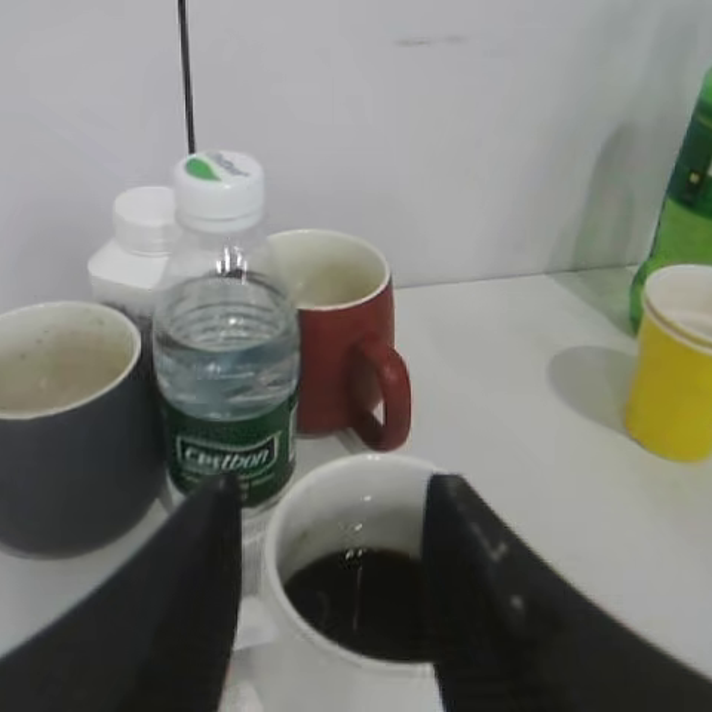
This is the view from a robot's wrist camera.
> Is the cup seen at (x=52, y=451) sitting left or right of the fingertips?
left
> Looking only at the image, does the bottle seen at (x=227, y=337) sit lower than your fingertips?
no
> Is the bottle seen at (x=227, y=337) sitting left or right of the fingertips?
left
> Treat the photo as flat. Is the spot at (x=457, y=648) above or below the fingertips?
below
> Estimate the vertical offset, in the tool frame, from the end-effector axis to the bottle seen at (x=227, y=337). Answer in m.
down: 0.025 meters
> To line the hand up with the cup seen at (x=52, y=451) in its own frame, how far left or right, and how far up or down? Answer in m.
left: 0.105 meters, down: 0.070 meters
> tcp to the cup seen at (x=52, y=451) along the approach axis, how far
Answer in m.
0.148 meters
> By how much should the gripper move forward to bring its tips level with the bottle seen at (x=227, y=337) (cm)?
15.6 centimeters
